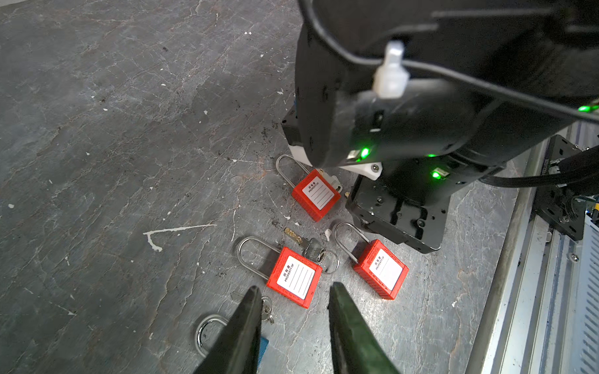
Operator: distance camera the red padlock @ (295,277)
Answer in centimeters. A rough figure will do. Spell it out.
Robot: Twenty-two centimetres
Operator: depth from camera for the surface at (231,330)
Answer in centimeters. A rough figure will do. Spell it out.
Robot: Seven centimetres
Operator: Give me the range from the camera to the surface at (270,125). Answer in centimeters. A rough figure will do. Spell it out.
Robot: Thirty-one centimetres
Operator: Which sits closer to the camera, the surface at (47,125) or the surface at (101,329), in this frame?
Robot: The surface at (101,329)
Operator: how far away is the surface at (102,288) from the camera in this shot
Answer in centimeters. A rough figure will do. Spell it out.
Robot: Twenty centimetres
